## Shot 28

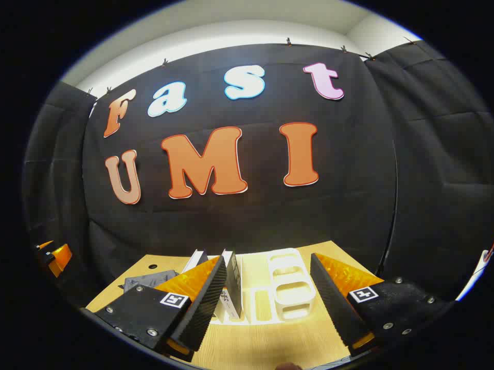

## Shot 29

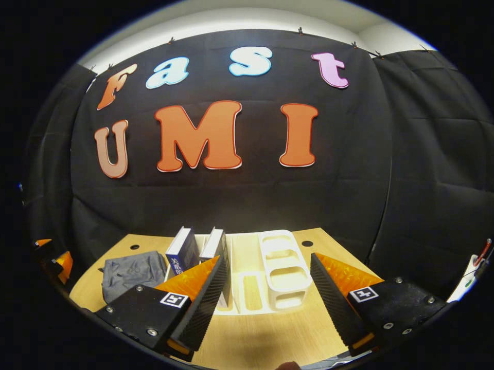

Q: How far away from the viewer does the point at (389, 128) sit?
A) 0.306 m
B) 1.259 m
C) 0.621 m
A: C
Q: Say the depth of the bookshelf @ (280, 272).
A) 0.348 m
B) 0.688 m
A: A
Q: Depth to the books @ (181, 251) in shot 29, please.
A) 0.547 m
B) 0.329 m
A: B
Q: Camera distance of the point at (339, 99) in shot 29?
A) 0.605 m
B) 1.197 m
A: A
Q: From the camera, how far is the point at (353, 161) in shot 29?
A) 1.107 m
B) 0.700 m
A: B
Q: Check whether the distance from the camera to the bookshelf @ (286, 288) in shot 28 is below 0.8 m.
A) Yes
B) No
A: A
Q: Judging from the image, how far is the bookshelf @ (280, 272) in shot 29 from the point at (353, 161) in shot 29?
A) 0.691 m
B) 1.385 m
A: A
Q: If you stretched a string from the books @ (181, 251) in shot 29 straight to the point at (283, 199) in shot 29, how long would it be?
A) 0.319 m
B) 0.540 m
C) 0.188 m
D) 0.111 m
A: B
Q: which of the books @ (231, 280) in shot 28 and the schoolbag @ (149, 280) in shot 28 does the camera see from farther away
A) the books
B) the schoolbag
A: B
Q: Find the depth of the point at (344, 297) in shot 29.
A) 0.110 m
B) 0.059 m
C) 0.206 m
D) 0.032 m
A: B
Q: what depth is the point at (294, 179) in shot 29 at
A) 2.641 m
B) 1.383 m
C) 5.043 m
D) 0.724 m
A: D
